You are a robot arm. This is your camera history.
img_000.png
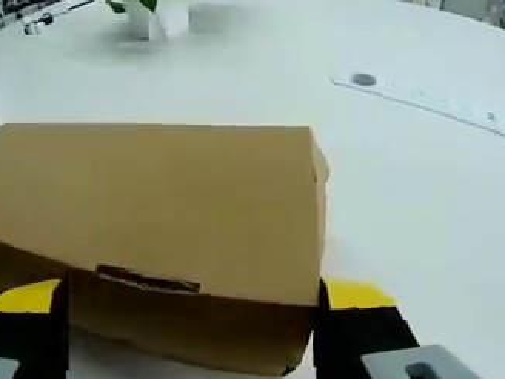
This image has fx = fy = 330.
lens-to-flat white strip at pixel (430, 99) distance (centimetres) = 41
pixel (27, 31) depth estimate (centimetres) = 87
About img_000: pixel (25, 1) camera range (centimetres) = 376
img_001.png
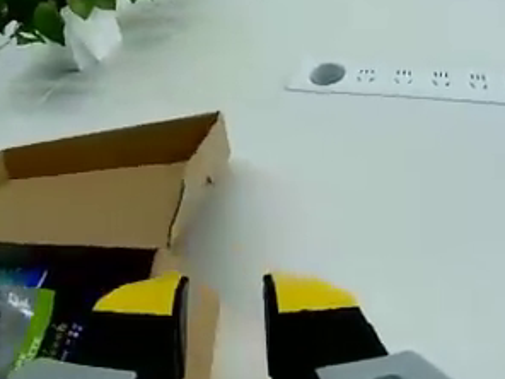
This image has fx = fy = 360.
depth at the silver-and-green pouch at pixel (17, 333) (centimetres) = 19
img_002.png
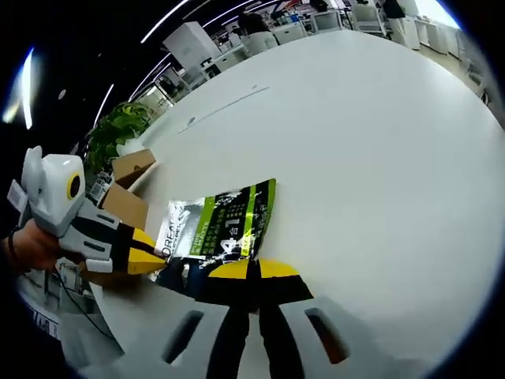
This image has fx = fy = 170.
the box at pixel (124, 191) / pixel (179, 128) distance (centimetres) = 30
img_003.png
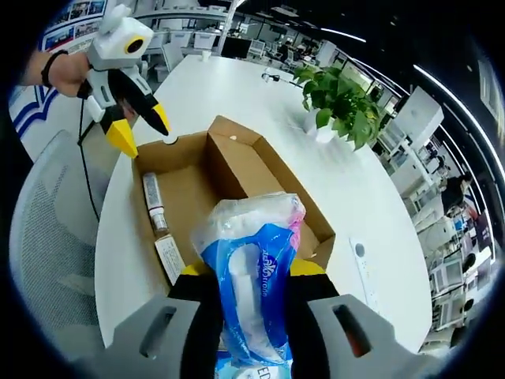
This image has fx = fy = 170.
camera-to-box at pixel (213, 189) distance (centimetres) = 33
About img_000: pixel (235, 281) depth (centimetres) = 11
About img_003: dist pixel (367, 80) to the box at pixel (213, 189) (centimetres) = 661
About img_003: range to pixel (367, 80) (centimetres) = 391
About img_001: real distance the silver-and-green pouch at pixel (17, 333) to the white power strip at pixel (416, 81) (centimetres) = 41
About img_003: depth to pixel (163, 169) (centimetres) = 31
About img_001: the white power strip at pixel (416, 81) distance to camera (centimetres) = 33
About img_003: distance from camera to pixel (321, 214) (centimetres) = 32
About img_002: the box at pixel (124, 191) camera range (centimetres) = 24
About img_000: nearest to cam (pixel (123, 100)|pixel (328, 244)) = pixel (328, 244)
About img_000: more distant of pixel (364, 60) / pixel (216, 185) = pixel (364, 60)
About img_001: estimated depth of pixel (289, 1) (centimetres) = 53
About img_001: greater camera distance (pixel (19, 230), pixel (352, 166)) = pixel (352, 166)
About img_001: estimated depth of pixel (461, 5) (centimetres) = 40
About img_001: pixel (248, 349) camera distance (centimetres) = 23
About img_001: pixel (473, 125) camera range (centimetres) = 28
